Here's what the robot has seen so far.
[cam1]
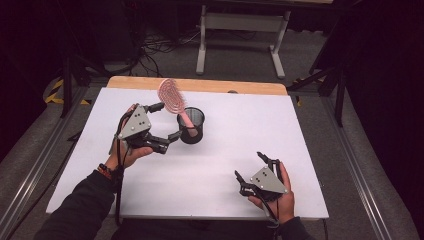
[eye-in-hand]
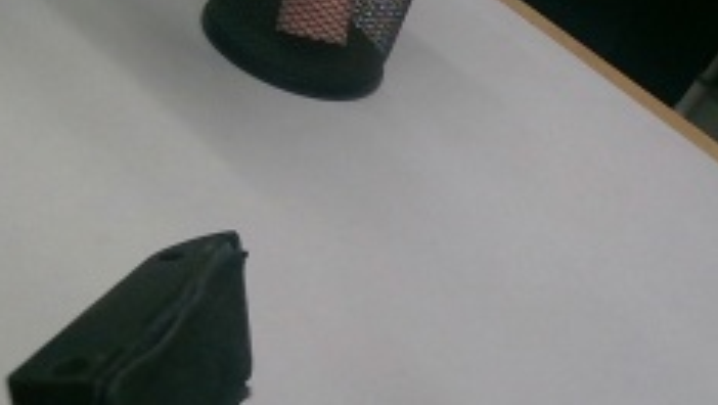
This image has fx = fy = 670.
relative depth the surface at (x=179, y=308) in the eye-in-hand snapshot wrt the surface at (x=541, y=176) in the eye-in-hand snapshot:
-23.4 cm.
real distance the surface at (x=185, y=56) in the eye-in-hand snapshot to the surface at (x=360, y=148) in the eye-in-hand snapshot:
7.7 cm.
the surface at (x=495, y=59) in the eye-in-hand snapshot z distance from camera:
39.6 cm.
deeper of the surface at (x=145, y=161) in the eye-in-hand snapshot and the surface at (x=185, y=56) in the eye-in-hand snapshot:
The surface at (x=185, y=56) in the eye-in-hand snapshot.
